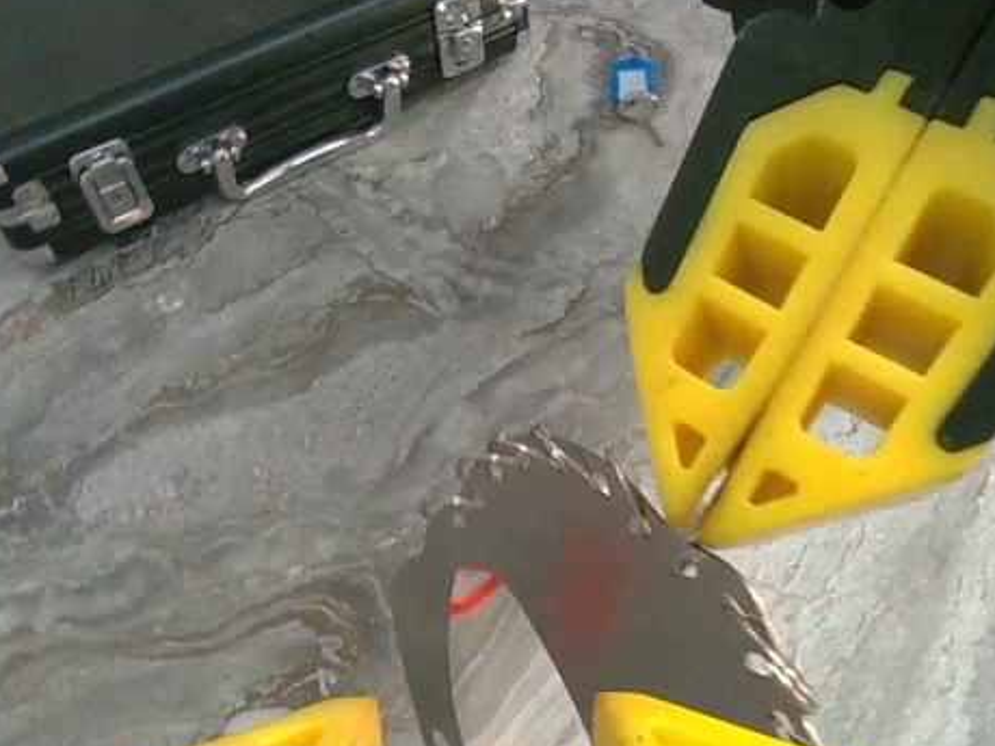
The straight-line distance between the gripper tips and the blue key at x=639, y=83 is 44.1 centimetres.
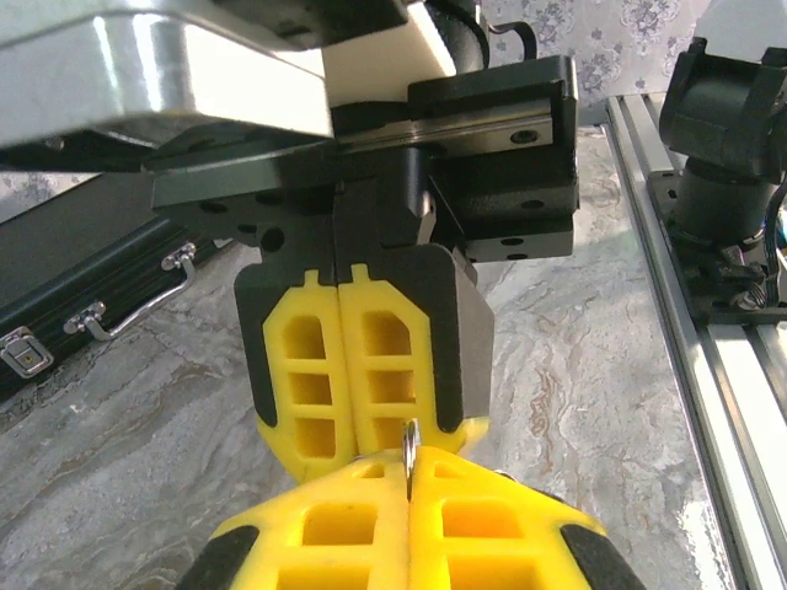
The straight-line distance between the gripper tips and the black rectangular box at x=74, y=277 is 41.1 centimetres.
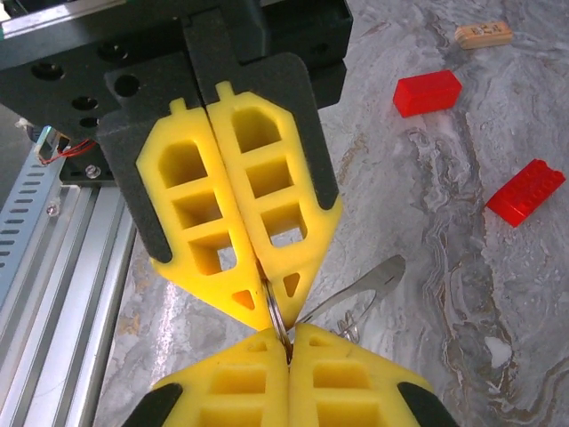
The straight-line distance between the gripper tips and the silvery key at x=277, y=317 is 1.0 centimetres.
